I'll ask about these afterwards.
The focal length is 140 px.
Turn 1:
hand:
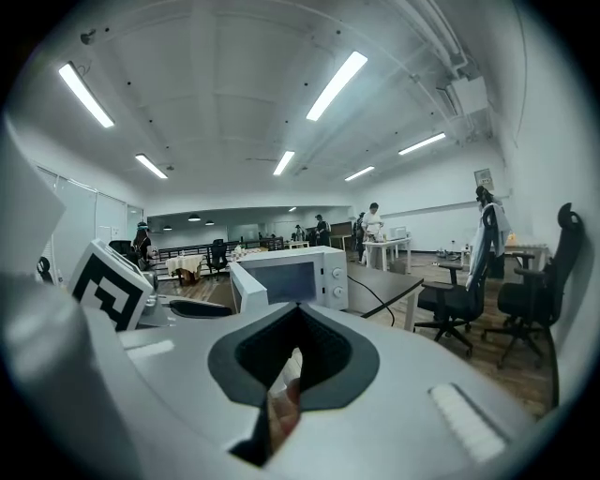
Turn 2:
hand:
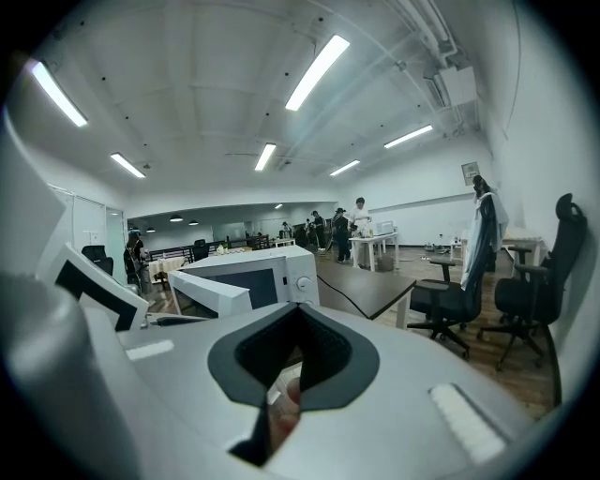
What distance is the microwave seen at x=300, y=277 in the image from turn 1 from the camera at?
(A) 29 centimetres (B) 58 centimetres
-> B
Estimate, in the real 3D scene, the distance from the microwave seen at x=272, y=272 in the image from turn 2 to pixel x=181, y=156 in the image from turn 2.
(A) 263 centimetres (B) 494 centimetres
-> B
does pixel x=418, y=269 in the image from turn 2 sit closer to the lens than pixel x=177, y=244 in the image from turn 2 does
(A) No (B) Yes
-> B
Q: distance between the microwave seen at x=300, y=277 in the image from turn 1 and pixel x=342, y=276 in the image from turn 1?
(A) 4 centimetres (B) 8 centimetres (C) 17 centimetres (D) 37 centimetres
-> C
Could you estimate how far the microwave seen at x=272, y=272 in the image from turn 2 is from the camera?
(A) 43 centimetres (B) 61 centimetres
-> A
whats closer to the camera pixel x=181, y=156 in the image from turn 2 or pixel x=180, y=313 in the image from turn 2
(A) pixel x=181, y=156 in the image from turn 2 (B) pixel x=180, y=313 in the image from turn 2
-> B
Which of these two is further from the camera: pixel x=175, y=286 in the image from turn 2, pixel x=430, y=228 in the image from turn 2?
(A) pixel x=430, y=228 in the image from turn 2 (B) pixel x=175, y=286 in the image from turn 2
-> A
